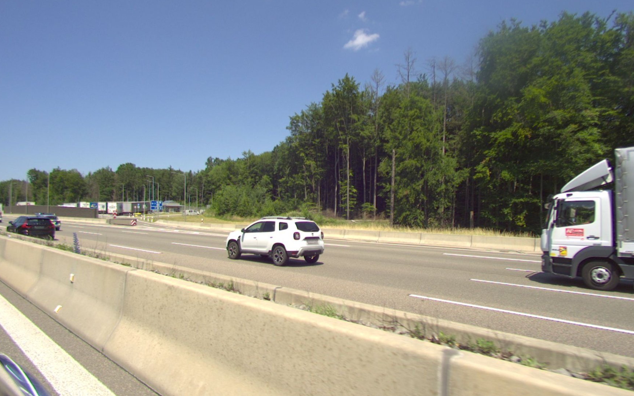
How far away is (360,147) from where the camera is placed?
259 feet

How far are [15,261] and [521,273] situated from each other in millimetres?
13589

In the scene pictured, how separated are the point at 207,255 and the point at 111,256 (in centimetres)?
375

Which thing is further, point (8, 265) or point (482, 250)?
point (482, 250)

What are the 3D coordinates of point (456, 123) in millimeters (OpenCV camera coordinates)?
(23395, -12009, 61017)

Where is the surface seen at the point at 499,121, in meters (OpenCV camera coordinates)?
(22.52, -9.23, 45.10)

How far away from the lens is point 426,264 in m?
13.9

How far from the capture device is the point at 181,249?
1883 cm

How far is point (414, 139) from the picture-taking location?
46956 millimetres

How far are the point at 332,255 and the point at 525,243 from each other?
15.2 meters

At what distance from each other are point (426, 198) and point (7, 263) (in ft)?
142

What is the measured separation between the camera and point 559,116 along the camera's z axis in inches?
1515

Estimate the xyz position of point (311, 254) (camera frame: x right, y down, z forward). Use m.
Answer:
(-0.16, 1.75, 11.54)

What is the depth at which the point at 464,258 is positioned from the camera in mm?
16822

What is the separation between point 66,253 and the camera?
27.9ft

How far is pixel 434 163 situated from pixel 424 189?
17.8 ft

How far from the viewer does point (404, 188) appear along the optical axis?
1854 inches

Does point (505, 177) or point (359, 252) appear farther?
point (505, 177)

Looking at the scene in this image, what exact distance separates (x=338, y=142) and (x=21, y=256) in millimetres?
72466

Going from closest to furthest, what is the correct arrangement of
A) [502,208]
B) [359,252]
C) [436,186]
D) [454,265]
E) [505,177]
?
1. [359,252]
2. [454,265]
3. [505,177]
4. [502,208]
5. [436,186]

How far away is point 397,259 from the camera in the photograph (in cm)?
1575

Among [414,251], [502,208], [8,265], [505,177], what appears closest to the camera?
[8,265]

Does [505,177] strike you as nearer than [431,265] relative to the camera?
No
